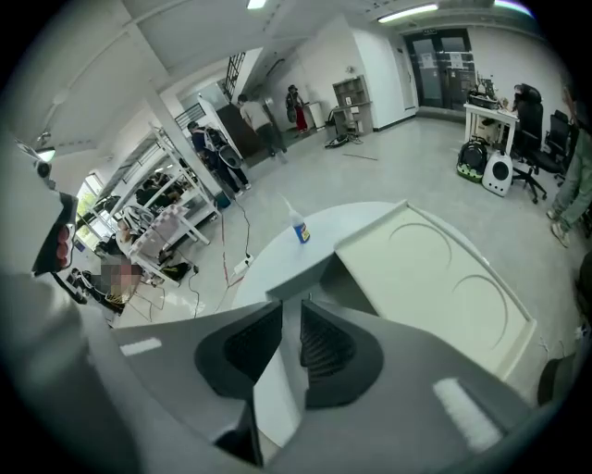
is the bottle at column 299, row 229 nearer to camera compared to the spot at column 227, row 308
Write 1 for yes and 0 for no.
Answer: 1
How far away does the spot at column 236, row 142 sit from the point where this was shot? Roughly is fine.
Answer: About 11 feet from the camera.
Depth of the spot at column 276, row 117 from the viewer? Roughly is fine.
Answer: About 12 feet from the camera.
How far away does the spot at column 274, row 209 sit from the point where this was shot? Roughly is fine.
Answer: Looks like 6 feet.
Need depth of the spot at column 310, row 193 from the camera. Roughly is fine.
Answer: The spot at column 310, row 193 sits about 6 feet away.
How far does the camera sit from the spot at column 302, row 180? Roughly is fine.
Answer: Close to 7 feet.
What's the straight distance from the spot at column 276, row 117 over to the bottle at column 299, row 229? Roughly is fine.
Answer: About 16 feet.
